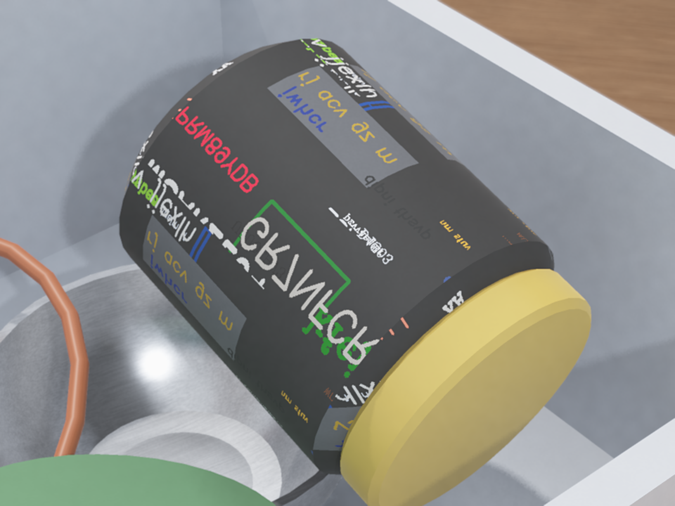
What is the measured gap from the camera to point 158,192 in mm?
446

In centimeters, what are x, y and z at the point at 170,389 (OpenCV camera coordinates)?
(-5.4, 4.5, 54.9)

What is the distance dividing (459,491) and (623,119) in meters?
0.129

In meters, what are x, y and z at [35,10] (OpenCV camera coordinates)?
(-0.100, -0.081, 0.561)

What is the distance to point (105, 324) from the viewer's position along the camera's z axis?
1.782 feet

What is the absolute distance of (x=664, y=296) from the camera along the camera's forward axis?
485 mm

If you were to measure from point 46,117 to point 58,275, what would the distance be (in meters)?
0.061

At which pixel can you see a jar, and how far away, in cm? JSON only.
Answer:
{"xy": [350, 271], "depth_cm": 41.8}

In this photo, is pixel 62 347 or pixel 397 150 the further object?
pixel 62 347

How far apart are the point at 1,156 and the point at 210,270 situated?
17.0 centimetres

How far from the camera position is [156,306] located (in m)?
0.547

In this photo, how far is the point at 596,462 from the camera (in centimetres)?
53.5

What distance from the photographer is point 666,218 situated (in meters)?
0.470

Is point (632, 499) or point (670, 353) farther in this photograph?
point (670, 353)

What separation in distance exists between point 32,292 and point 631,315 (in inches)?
8.71

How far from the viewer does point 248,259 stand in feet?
1.411

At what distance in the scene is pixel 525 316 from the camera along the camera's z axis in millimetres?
414

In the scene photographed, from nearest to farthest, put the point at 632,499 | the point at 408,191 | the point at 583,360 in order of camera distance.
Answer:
1. the point at 632,499
2. the point at 408,191
3. the point at 583,360
